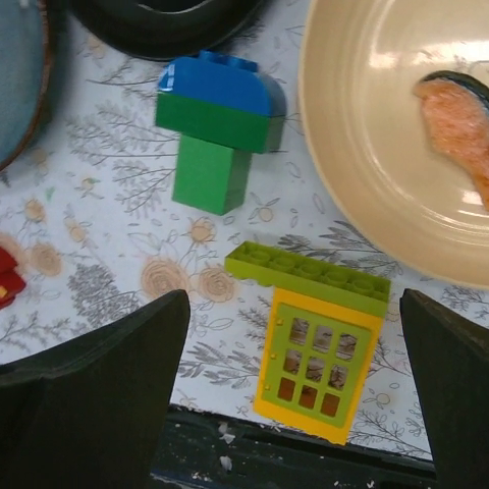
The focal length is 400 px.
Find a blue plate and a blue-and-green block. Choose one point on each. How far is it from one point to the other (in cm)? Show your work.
Blue plate: pixel (10, 61), depth ≈ 24.8 cm
Blue-and-green block: pixel (212, 170), depth ≈ 21.6 cm
Offset in the image plane ≈ 15.4 cm
Depth offset = 24.8 - 21.6 = 3.2 cm
Total distance = √(offset in the image plane² + depth offset²) = √(15.4² + 3.2²) = 15.7 cm
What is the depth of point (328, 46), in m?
0.19
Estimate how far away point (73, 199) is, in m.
0.28
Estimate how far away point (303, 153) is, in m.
0.23
